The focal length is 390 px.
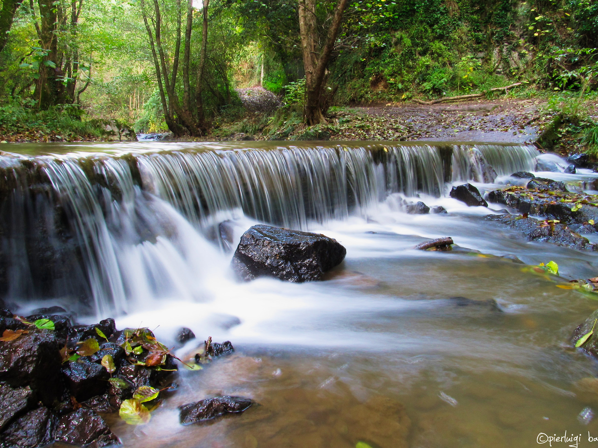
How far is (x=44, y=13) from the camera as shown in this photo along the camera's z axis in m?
11.4

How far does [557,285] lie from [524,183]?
6.59 metres

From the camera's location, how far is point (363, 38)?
13544 millimetres

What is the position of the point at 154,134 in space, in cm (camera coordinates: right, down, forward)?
(-906, -566, 2396)

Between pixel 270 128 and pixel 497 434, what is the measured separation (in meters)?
14.0

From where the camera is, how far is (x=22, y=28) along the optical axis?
12.0 m

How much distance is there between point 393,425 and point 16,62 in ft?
61.0

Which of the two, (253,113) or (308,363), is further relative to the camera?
(253,113)

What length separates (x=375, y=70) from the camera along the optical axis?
67.4ft

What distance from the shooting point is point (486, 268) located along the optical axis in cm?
471

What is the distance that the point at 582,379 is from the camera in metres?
2.59

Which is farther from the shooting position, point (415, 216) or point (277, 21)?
point (277, 21)

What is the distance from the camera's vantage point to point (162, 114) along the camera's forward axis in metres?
26.2

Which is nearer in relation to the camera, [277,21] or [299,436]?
[299,436]

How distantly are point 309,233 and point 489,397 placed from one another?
9.17 feet

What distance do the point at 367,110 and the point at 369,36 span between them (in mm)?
5158

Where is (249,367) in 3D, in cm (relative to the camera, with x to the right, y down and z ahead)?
(-37, 107, 286)

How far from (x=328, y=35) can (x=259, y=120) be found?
20.6 ft

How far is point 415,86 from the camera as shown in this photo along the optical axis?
19561 mm

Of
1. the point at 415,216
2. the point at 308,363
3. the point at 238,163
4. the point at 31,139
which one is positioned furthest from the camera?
the point at 31,139

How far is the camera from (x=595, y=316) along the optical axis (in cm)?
302

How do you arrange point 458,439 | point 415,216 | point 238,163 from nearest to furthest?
1. point 458,439
2. point 238,163
3. point 415,216

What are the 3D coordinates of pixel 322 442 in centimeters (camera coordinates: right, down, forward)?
(12, 119, 211)
